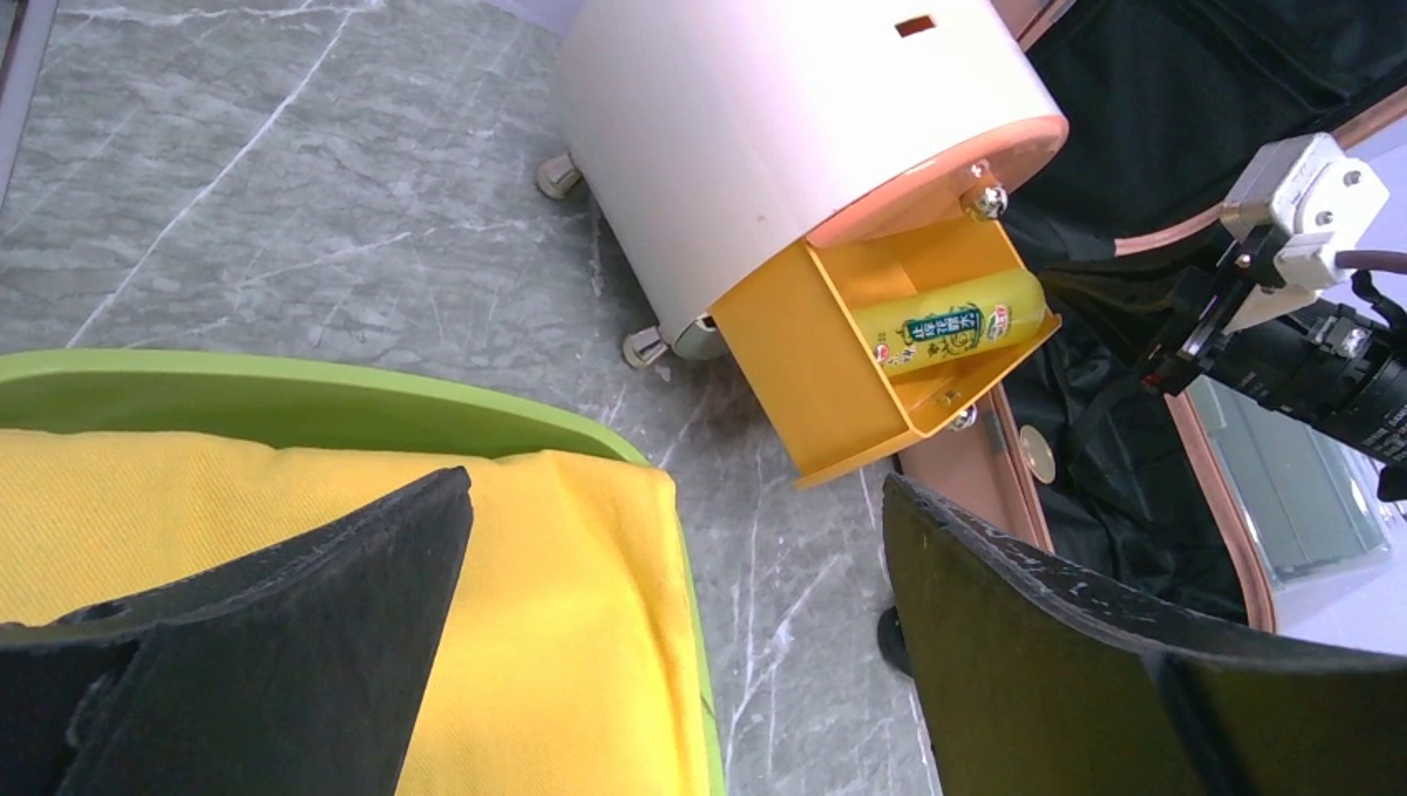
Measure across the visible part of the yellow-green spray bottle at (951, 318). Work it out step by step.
True span ≈ 4.0 cm
Endpoints: (944, 288), (961, 355)
Span in pixels = √((961 - 944)² + (355 - 288)²) = 69 px
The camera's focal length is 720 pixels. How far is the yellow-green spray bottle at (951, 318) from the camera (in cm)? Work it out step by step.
Depth = focal length · true span / span in pixels = 720 · 4.0 / 69 = 41.7 cm
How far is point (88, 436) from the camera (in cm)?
20.2
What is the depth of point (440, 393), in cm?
28.4
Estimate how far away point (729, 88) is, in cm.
32.2
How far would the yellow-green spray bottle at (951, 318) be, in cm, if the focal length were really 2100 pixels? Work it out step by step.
Depth = focal length · true span / span in pixels = 2100 · 4.0 / 69 = 121.7 cm
